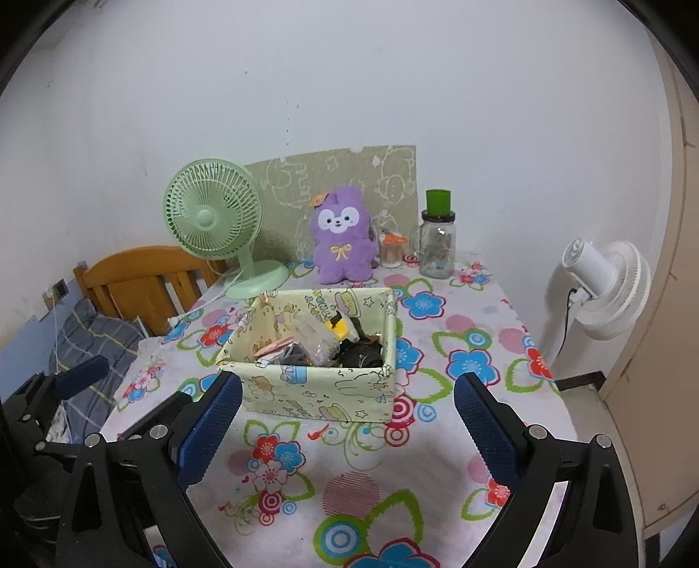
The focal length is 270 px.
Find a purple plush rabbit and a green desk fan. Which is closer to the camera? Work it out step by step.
Purple plush rabbit: at (343, 253), depth ~ 56.6 cm
Green desk fan: at (212, 204), depth ~ 43.4 cm
Depths: 43.4 < 56.6
Answer: green desk fan
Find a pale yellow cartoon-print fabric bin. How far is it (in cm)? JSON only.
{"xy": [350, 395], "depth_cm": 26.7}
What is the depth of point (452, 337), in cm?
40.7
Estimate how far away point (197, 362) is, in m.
0.42
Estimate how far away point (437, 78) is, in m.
0.44
